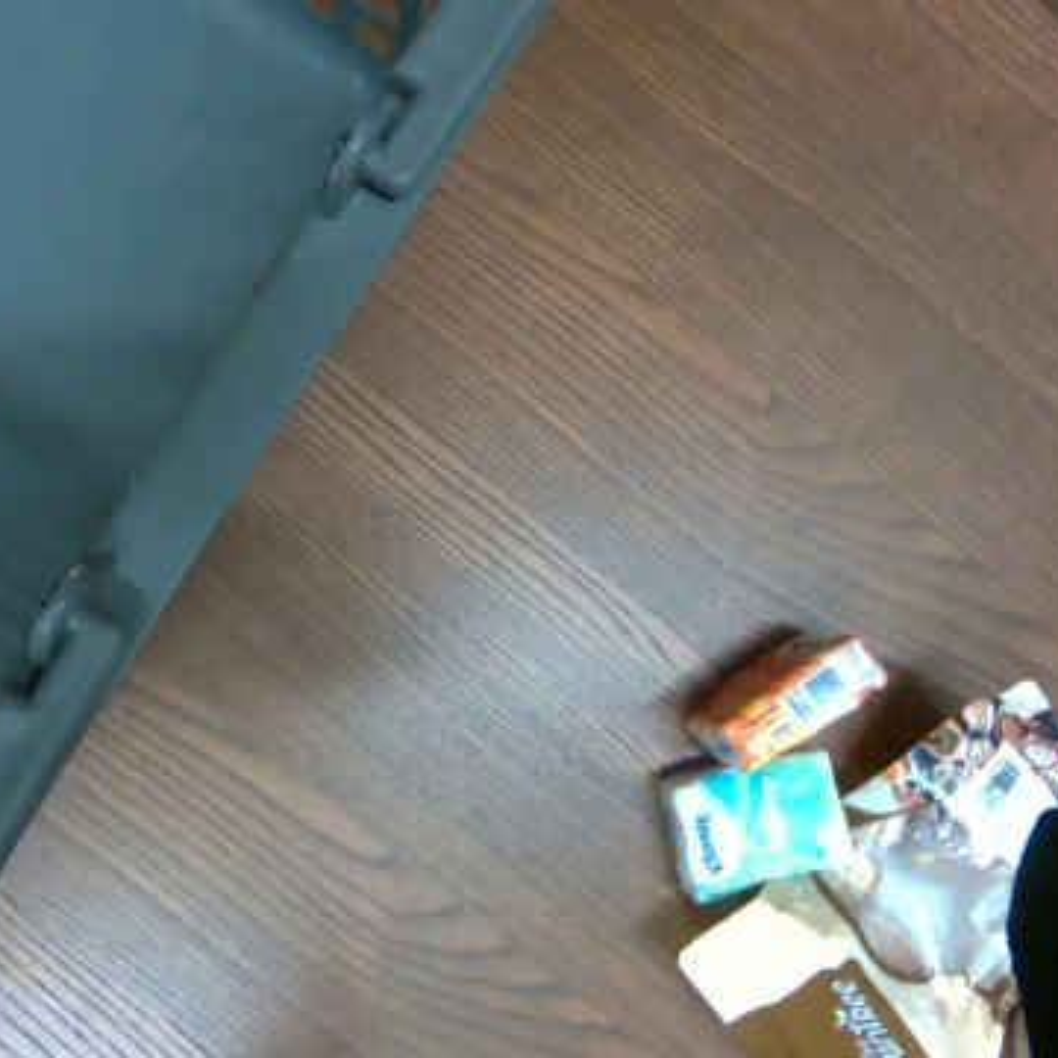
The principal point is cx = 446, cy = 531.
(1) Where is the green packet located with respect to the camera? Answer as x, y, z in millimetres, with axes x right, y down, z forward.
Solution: (139, 129, 425)
